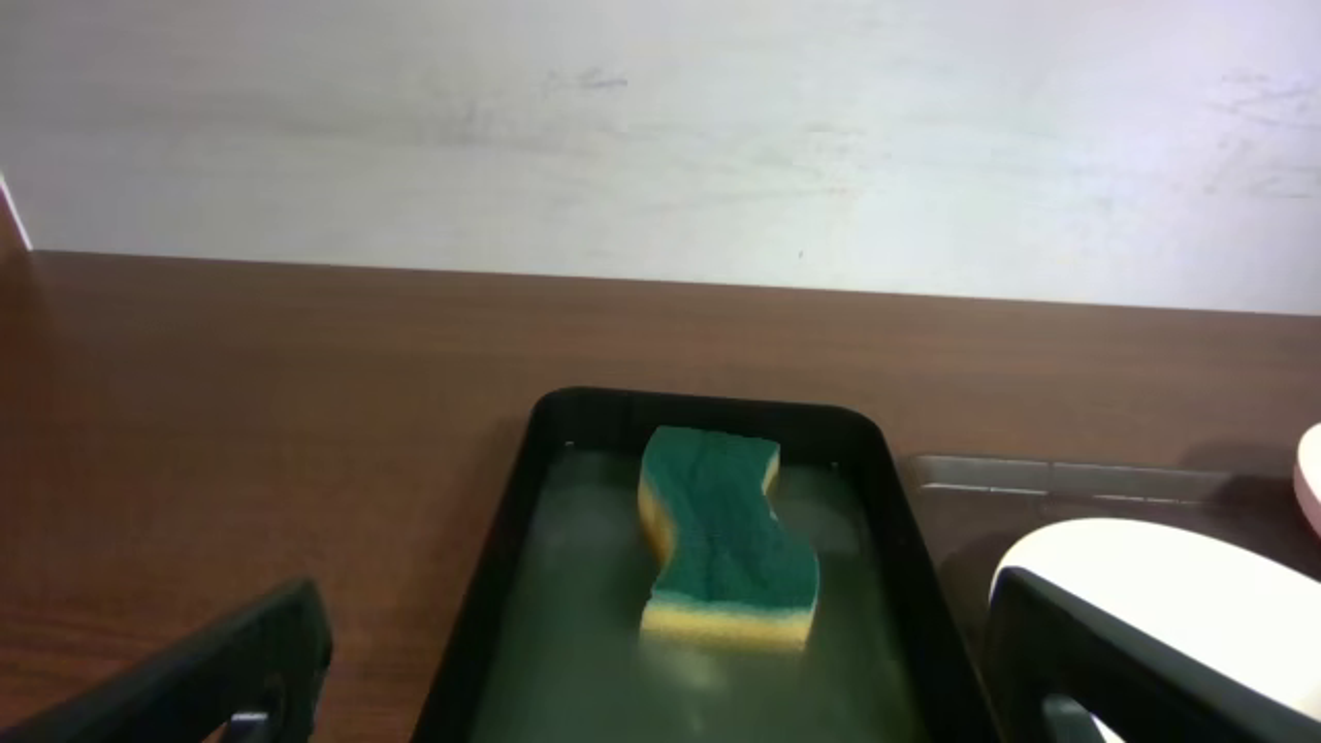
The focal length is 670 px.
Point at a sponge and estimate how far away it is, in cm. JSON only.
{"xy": [735, 587], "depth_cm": 27.7}
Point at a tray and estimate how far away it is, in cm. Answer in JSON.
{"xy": [552, 673], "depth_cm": 26.1}
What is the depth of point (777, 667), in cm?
27.1
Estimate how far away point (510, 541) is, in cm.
30.0
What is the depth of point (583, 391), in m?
0.38
